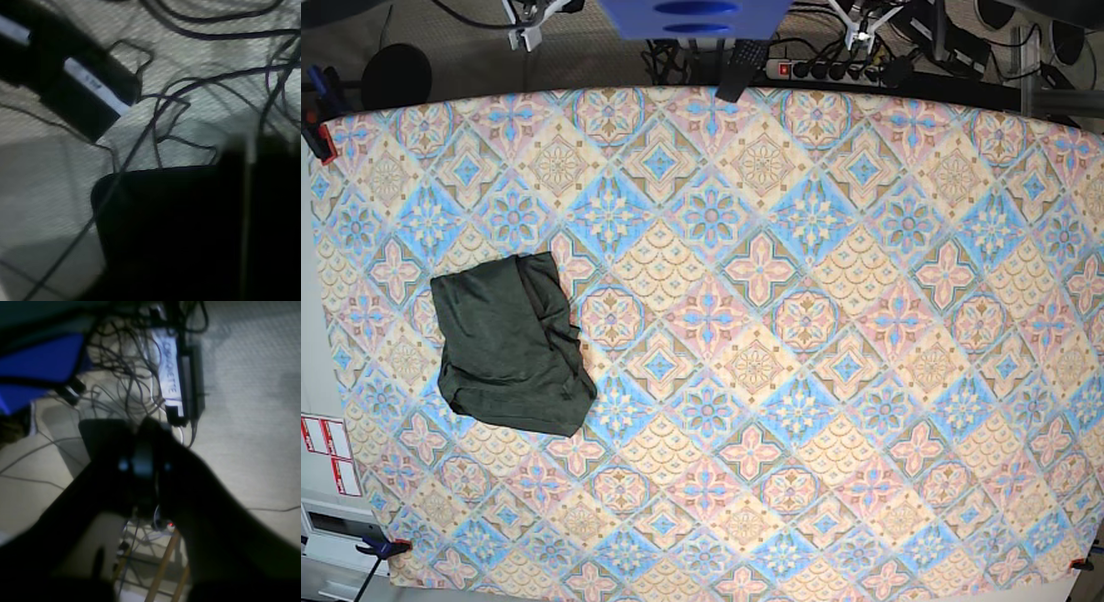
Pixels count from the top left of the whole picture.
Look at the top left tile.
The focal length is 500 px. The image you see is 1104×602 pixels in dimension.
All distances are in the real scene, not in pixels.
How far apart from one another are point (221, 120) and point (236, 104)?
31 millimetres

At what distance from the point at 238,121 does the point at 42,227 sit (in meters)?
0.369

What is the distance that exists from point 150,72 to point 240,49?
0.124 meters

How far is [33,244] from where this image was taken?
86.6cm

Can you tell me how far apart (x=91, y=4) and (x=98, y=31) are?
0.109ft

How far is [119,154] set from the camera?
2.458ft

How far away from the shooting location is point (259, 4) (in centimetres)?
61.2

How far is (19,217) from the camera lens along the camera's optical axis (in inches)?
33.32

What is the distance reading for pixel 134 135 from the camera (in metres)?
0.732

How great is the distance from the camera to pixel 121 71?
26.12 inches

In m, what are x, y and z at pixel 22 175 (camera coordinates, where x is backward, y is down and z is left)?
(-0.808, 0.040, 0.183)

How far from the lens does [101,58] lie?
65.7cm

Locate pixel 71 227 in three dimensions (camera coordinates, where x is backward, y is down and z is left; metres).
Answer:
(-0.835, 0.124, 0.121)

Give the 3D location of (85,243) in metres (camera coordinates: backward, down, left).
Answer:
(-0.839, 0.151, 0.100)

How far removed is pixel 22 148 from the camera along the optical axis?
78.8 centimetres

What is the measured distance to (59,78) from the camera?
655mm

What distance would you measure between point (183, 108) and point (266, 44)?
0.472ft
